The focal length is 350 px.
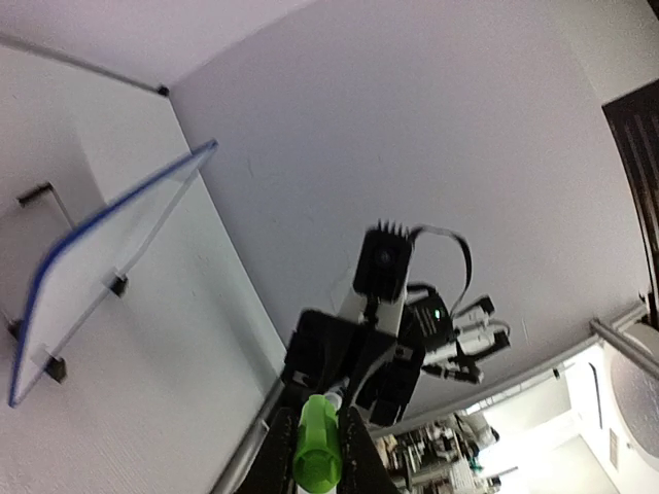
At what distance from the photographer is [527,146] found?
2.233 feet

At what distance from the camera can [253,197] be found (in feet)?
2.679

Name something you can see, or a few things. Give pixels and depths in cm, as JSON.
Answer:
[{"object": "cap", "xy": [317, 453], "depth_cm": 6.9}]

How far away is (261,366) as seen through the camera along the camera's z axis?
66.7 centimetres

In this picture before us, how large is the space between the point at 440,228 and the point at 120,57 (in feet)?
2.599

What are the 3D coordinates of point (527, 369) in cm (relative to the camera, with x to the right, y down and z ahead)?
(51.9, 32.4, 73.4)

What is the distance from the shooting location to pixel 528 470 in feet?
9.958

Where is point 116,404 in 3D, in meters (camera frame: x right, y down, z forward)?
(-0.235, 0.190, 0.328)

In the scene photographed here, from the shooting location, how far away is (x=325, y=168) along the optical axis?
0.777m

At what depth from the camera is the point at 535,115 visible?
2.185 feet

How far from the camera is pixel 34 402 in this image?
0.233 m

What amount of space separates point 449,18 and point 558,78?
29.9cm

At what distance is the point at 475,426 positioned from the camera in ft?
5.778

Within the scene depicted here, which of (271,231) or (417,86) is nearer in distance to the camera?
(417,86)

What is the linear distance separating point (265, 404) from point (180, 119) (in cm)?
71.5

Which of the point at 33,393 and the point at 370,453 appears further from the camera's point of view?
the point at 33,393

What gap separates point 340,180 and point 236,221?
269 mm

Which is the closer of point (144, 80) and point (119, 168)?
point (119, 168)
